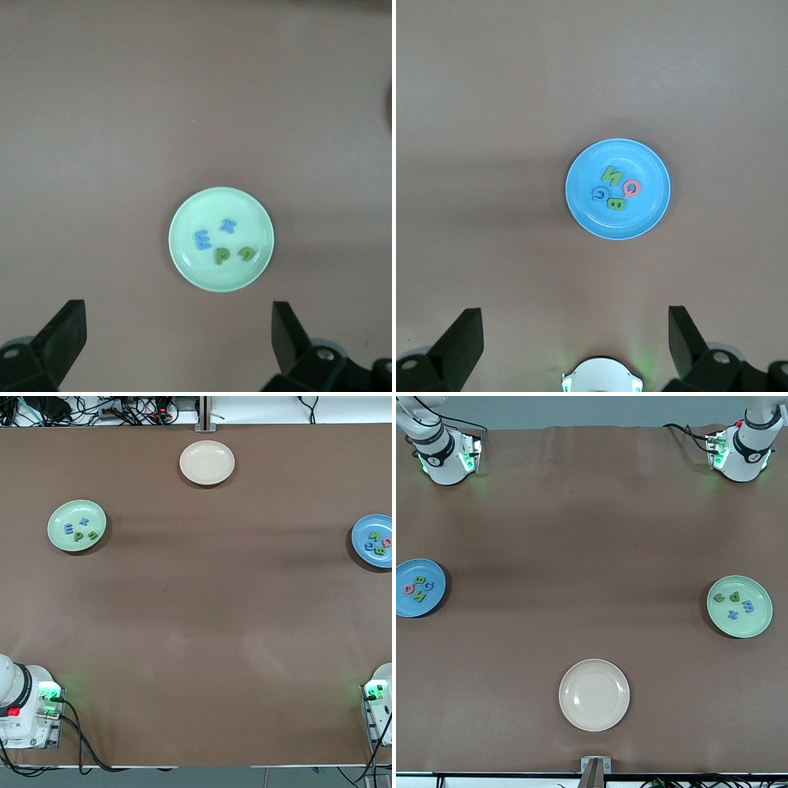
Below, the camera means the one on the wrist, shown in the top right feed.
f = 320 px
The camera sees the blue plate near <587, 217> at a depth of 63 centimetres.
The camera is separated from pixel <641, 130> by 59 centimetres.
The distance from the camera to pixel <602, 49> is 56 centimetres.
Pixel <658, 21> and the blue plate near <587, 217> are 37 centimetres apart.
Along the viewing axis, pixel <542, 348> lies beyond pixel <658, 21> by 20 centimetres.
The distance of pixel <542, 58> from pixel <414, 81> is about 25 centimetres.
